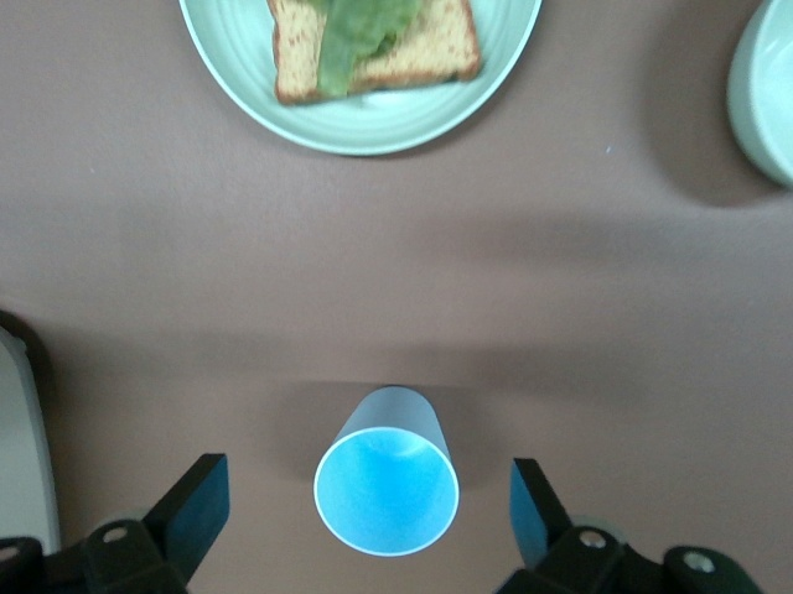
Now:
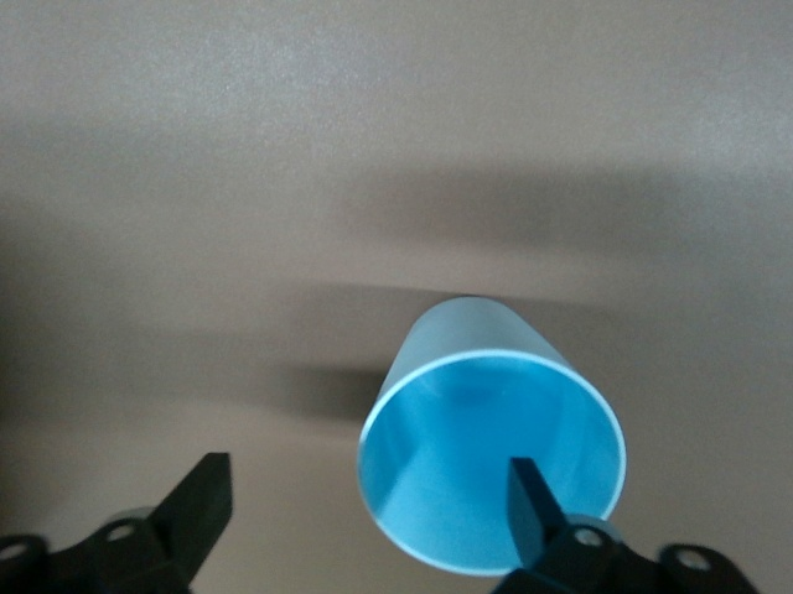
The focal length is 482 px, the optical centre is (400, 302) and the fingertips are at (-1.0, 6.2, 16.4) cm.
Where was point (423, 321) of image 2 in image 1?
[362, 404]
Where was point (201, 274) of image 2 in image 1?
[220, 375]
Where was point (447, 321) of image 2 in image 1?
[379, 401]
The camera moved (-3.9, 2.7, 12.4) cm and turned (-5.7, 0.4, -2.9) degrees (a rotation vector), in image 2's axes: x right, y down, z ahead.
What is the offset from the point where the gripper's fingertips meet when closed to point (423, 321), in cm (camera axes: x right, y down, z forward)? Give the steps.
In image 1: (362, 404)
Lens distortion: small
With the camera's turn undone = (362, 404) rotated by (5.7, -0.4, 2.9) degrees = (355, 353)
Parallax in x = 355 - 423 = -68 px
Pixels from centre = 355 - 400 = -45 px
Depth = (focal length · move right - pixels from centre · move ahead) / parallax = (482 · (-3.9) - (-45) · 12.4) / (-68) = (-1879.8 - (-558)) / (-68) = -1321.8 / (-68) = 19.4 cm
Right of the camera = (x - centre x) · depth / focal length = (423 - 400) · 19.4 / 482 = 0.9 cm
Down from the camera = (y - centre y) · depth / focal length = (321 - 302) · 19.4 / 482 = 0.8 cm
From the fingertips = (right, down, depth) - fingertips = (0.9, 0.8, 19.4) - (-1.0, 6.2, 16.4) = (1.9, -5.4, 3.0) cm
Would the fingertips close on that exact spot? no
